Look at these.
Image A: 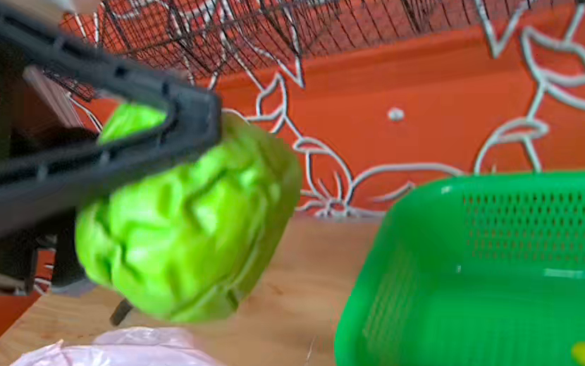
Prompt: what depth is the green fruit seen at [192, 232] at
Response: 124 mm

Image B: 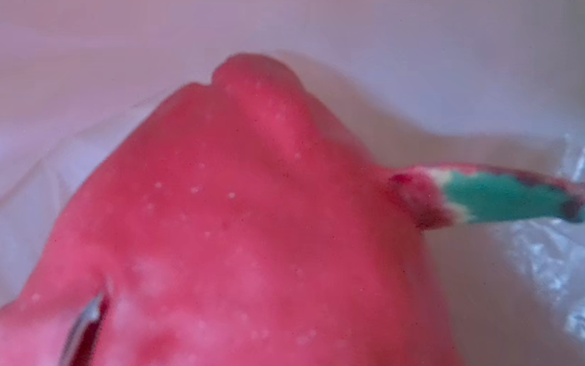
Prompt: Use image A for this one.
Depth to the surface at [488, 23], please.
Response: 501 mm

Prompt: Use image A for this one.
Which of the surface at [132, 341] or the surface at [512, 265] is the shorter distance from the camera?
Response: The surface at [132, 341]

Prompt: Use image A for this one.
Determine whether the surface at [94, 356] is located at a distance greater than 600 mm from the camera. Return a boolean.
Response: False

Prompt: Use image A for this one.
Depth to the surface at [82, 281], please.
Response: 178 mm

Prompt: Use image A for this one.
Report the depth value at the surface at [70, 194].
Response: 119 mm

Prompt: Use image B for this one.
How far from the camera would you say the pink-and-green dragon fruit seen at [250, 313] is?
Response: 59 mm

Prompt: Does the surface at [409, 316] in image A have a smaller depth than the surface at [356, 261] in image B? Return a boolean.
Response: False

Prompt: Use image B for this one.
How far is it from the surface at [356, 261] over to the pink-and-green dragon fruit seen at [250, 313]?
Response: 16 mm

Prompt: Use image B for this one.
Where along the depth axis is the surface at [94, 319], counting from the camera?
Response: 61 mm

